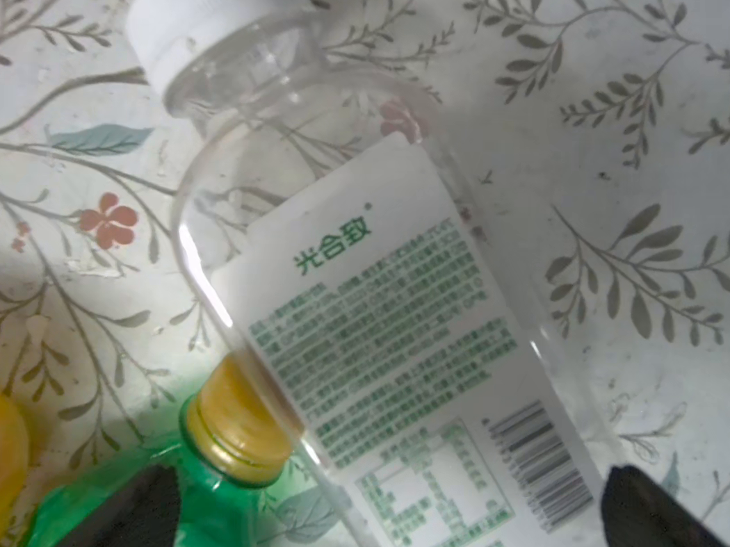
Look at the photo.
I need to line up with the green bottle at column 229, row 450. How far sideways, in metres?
Left: 0.040 m

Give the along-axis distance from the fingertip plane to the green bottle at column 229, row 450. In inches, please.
0.8 in

